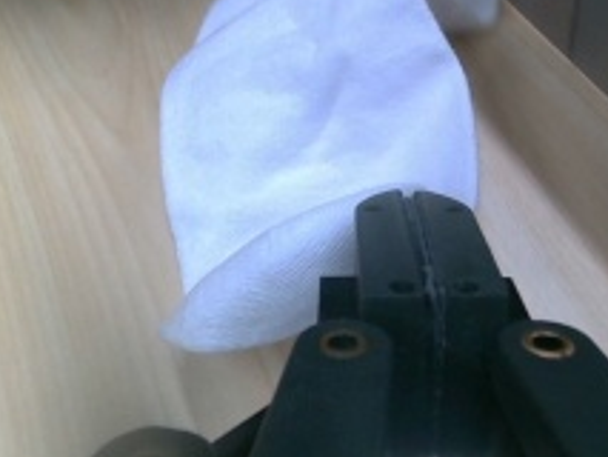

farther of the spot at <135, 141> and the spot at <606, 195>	spot at <135, 141>
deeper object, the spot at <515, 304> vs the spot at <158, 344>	spot at <158, 344>
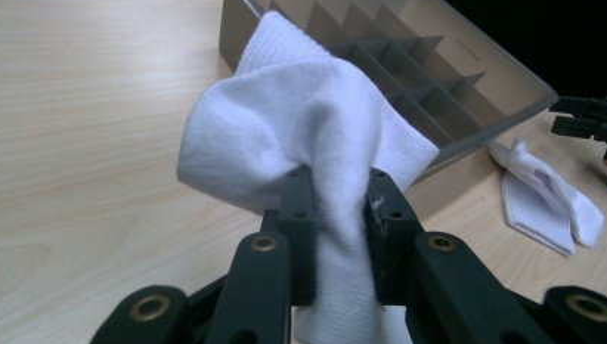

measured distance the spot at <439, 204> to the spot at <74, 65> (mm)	324
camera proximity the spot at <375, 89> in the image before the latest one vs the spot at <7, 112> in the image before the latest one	spot at <375, 89> in the image before the latest one
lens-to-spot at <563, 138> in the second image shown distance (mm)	484
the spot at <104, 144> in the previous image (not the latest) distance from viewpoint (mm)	195
